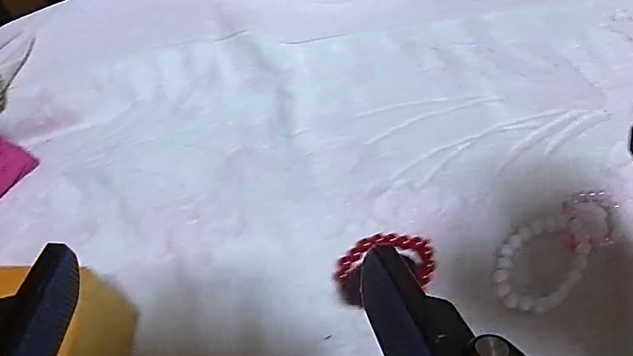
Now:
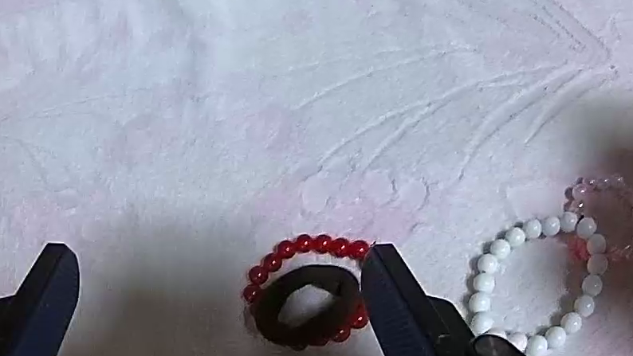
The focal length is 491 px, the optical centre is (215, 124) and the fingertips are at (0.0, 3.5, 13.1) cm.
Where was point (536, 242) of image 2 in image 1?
[541, 237]
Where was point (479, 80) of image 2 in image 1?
[504, 123]
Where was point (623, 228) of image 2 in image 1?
[602, 226]
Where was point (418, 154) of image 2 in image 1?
[458, 176]
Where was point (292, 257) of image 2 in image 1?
[370, 249]
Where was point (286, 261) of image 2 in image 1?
[366, 252]
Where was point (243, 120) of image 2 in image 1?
[329, 152]
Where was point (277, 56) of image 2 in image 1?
[350, 102]
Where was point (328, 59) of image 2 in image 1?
[391, 105]
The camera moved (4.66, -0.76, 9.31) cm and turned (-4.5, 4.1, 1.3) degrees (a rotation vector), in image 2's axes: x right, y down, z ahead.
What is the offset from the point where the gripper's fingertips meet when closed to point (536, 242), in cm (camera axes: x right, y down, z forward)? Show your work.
Match in image 1: (541, 237)
Lens distortion: too large to triangulate
Depth by eye ≈ 18.1 cm
Right of the camera ≈ 14.4 cm
Down from the camera ≈ 5.3 cm
From the fingertips = (right, down, depth) − fingertips = (14.4, 5.3, 18.1) − (0.0, 3.5, 13.1) = (14.4, 1.8, 5.0) cm
Between the fingers? no
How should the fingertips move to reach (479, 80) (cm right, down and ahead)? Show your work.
Match in image 1: (504, 123)
Lens distortion: too large to triangulate
Depth by eye ≈ 26.2 cm
Right of the camera ≈ 15.8 cm
Down from the camera ≈ -2.7 cm
From the fingertips = (right, down, depth) − fingertips = (15.8, -2.7, 26.2) − (0.0, 3.5, 13.1) = (15.8, -6.2, 13.1) cm
Between the fingers? no
